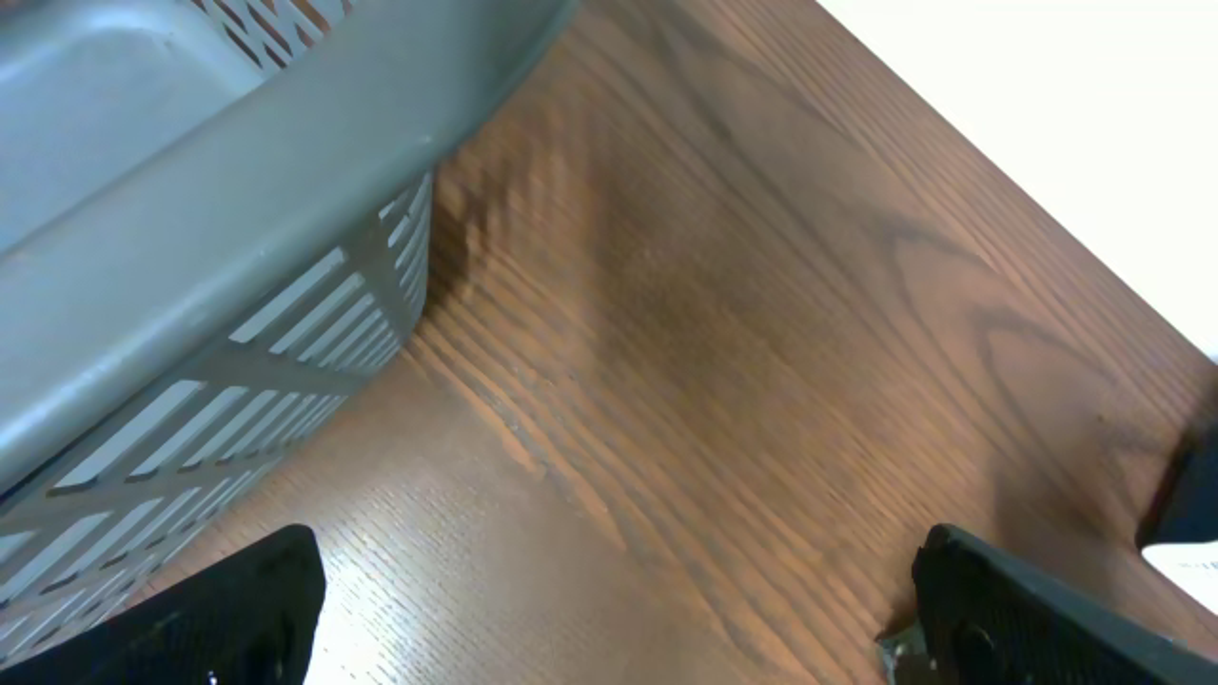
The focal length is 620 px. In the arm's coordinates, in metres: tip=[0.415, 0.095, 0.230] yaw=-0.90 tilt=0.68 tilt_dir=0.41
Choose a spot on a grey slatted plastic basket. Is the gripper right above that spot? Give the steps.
Grey slatted plastic basket: pixel (217, 179)
Spot straight below the gripper: (516, 493)
Error right in the image ≈ -0.055 m
Error up in the image ≈ 0.051 m
Image right, in the arm's axes = (cos(yaw), sin(yaw)) = (cos(-0.90), sin(-0.90)) = (0.622, -0.783)
Image up, in the arm's axes = (-sin(yaw), cos(yaw)) = (0.783, 0.622)
Move = error right × image right + error up × image up = -0.055 × (0.622, -0.783) + 0.051 × (0.783, 0.622) = (0.006, 0.075) m
New position = tip + move = (0.415, 0.095) + (0.006, 0.075) = (0.421, 0.170) m
Distance to move = √(0.006² + 0.075²) = 0.075 m
Lined up (within 0.02 m)? 0.075 ≥ 0.02, so no
